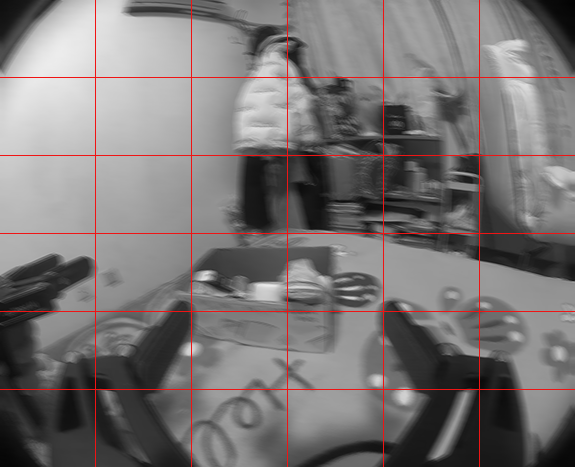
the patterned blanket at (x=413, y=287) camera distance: 40 centimetres
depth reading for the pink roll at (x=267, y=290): 30 centimetres
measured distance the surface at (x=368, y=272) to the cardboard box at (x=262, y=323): 29 centimetres
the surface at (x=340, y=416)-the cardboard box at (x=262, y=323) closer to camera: The surface at (x=340, y=416)
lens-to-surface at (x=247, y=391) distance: 25 centimetres
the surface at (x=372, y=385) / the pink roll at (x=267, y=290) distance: 20 centimetres
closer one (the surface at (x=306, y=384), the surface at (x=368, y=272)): The surface at (x=306, y=384)
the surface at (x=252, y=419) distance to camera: 21 centimetres
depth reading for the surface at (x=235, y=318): 31 centimetres
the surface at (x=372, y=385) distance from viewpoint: 23 centimetres
